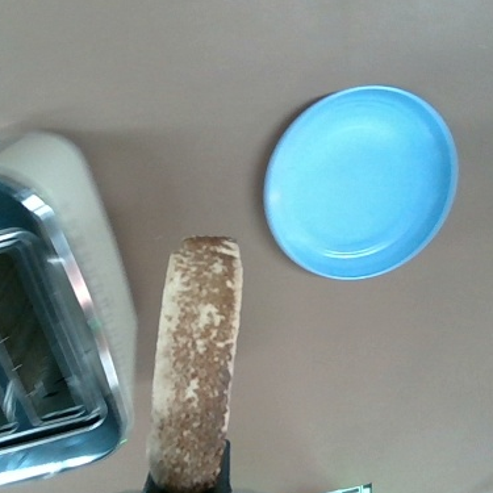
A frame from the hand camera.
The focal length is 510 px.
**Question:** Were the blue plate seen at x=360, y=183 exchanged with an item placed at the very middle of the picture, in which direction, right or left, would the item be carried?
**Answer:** right

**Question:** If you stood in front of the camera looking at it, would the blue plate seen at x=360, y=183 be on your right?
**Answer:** no

